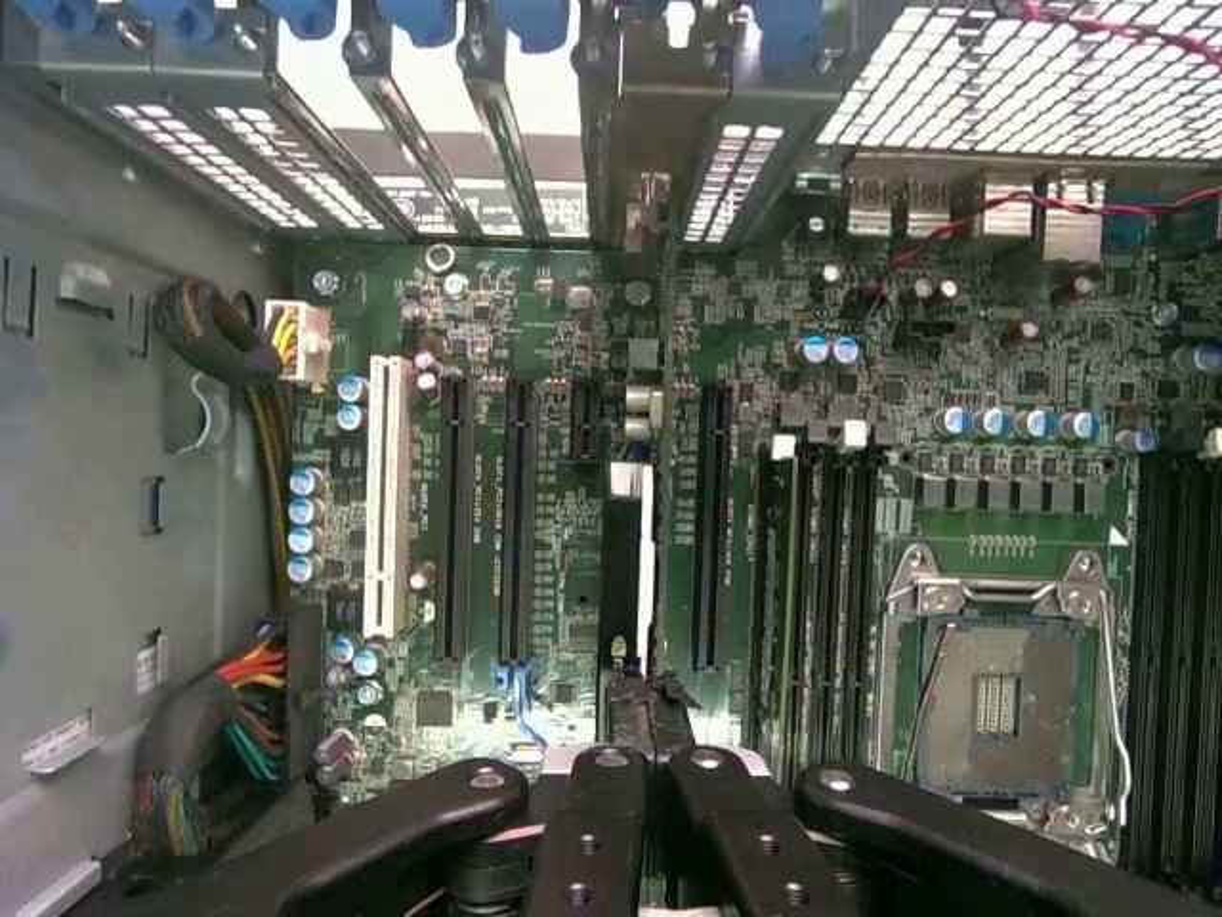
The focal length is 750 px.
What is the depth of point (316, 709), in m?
0.235
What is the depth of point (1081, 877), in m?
0.079
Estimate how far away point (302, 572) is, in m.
0.235
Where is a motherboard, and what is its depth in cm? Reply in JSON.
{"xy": [867, 467], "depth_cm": 23.4}
